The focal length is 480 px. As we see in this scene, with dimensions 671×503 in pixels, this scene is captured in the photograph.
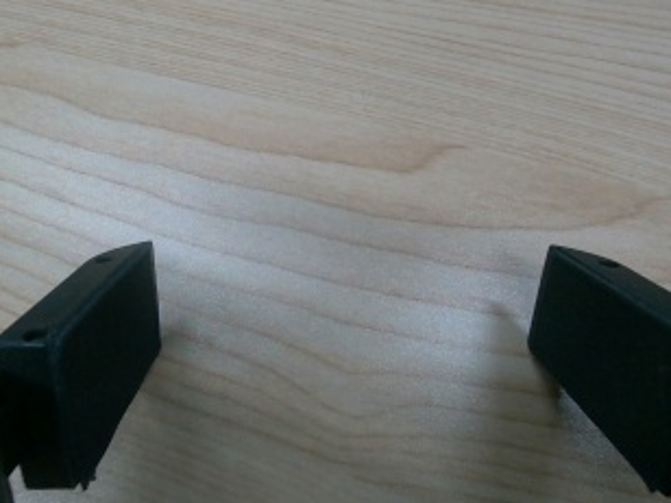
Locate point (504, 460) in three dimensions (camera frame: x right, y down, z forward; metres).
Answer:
(0.033, 0.041, 0.095)

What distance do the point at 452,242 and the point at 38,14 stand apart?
14.6 centimetres

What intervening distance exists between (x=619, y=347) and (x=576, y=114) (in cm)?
8.4

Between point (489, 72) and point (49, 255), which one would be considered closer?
point (49, 255)

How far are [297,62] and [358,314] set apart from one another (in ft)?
0.259

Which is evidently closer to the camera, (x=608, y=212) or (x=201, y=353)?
(x=201, y=353)

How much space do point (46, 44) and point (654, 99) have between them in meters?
0.178

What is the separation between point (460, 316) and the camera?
0.351 feet

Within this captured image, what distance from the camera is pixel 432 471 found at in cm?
9.3

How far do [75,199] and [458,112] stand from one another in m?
0.104

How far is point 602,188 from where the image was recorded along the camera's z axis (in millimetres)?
124

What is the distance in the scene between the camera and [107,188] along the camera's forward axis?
4.56 inches

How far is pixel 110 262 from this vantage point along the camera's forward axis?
7.7 centimetres

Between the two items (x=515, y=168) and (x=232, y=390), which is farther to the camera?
(x=515, y=168)

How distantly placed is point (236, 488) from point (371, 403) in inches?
1.22

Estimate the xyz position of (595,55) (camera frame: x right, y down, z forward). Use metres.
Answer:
(0.077, -0.058, 0.146)

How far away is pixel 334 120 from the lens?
12.9cm

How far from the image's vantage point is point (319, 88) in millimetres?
134

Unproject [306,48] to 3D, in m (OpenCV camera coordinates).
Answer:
(-0.009, -0.061, 0.141)

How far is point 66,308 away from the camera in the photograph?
63 mm

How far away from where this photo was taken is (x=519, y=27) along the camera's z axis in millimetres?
150
